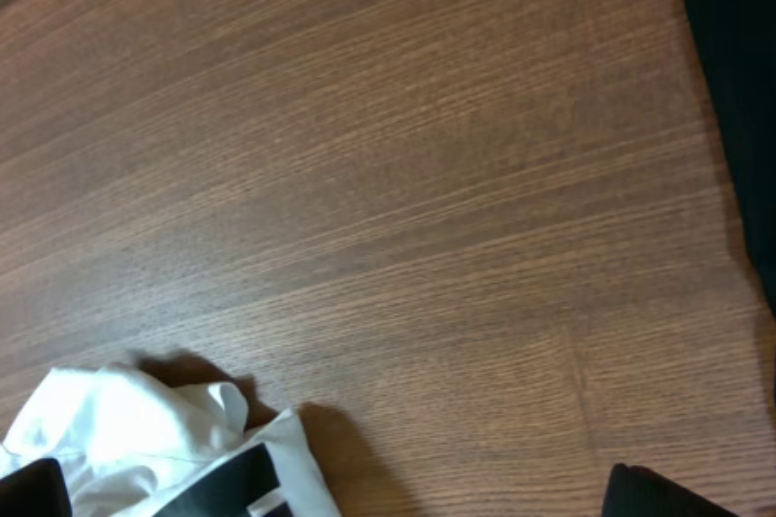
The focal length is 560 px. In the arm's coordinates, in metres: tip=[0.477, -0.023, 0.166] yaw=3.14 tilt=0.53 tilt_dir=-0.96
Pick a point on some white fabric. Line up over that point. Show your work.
White fabric: at (137, 435)
Spot straight below the gripper: (470, 360)
Error right in the image ≈ -0.169 m
Error up in the image ≈ -0.044 m
Image right, in the arm's axes = (cos(yaw), sin(yaw)) = (cos(3.14), sin(3.14)) = (-1.000, 0.002)
Image up, in the arm's axes = (-sin(yaw), cos(yaw)) = (-0.002, -1.000)
Move = error right × image right + error up × image up = -0.169 × (-1.000, 0.002) + (-0.044) × (-0.002, -1.000) = (0.169, 0.044) m
Goal = tip + move = (0.477, -0.023) + (0.169, 0.044) = (0.646, 0.021) m
Length of the move = √(0.169² + 0.044²) = 0.175 m
Lined up before moving (within 0.02 m)? 0.175 ≥ 0.02, so no
